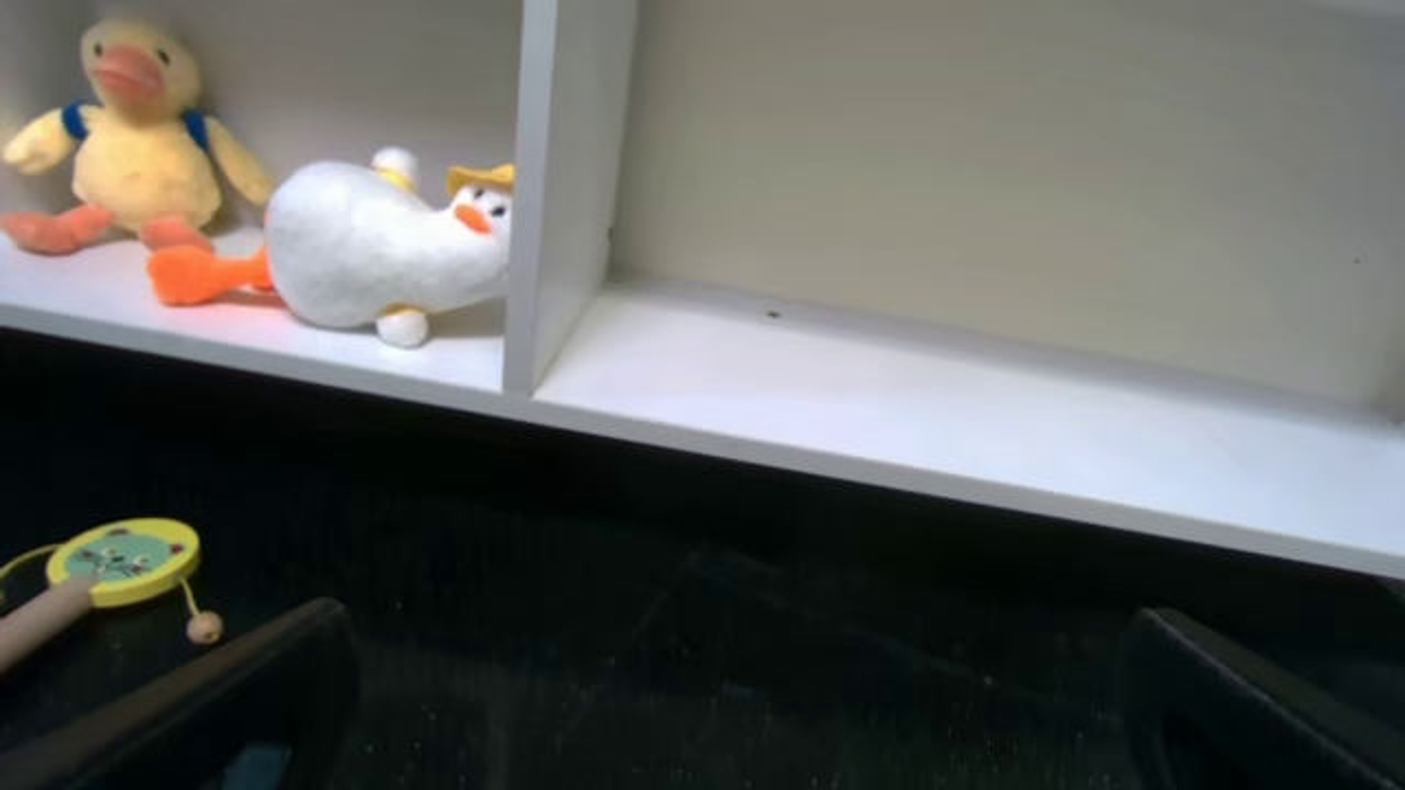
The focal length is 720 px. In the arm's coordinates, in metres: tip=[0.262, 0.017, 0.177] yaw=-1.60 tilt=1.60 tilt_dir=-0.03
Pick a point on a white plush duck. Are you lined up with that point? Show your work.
White plush duck: pixel (387, 242)
Where the gripper would land if lowered straight down: below the picture
Gap right in the picture ≈ -0.137 m
Gap up in the picture ≈ 0.233 m
Picture right, in the arm's axes = (cos(yaw), sin(yaw)) = (cos(-1.60), sin(-1.60)) = (-0.029, -1.000)
Picture up, in the arm's axes = (-sin(yaw), cos(yaw)) = (1.000, -0.029)
Move = gap right · picture right + gap up · picture up = -0.137 · (-0.029, -1.000) + 0.233 · (1.000, -0.029) = (0.237, 0.130) m
New position = tip + move = (0.262, 0.017) + (0.237, 0.130) = (0.499, 0.147) m
Distance to move = √(0.237² + 0.130²) = 0.270 m
Lined up (within 0.02 m)? 0.270 ≥ 0.02, so no
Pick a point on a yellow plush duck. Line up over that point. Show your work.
Yellow plush duck: pixel (121, 128)
Where the gripper would land if lowered straight down: below the picture
Gap right in the picture ≈ -0.308 m
Gap up in the picture ≈ 0.319 m
Picture right, in the arm's axes = (cos(yaw), sin(yaw)) = (cos(-1.60), sin(-1.60)) = (-0.029, -1.000)
Picture up, in the arm's axes = (-sin(yaw), cos(yaw)) = (1.000, -0.029)
Move = gap right · picture right + gap up · picture up = -0.308 · (-0.029, -1.000) + 0.319 · (1.000, -0.029) = (0.328, 0.299) m
New position = tip + move = (0.262, 0.017) + (0.328, 0.299) = (0.590, 0.316) m
Distance to move = √(0.328² + 0.299²) = 0.444 m
Lined up already (within 0.02 m)? 0.444 ≥ 0.02, so no
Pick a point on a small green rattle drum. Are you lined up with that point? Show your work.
Small green rattle drum: pixel (99, 576)
Where the gripper would land if lowered straight down: below the picture
Gap right in the picture ≈ -0.222 m
Gap up in the picture ≈ 0.144 m
Picture right, in the arm's axes = (cos(yaw), sin(yaw)) = (cos(-1.60), sin(-1.60)) = (-0.029, -1.000)
Picture up, in the arm's axes = (-sin(yaw), cos(yaw)) = (1.000, -0.029)
Move = gap right · picture right + gap up · picture up = -0.222 · (-0.029, -1.000) + 0.144 · (1.000, -0.029) = (0.150, 0.218) m
New position = tip + move = (0.262, 0.017) + (0.150, 0.218) = (0.412, 0.235) m
Distance to move = √(0.150² + 0.218²) = 0.265 m
Lined up (within 0.02 m)? 0.265 ≥ 0.02, so no
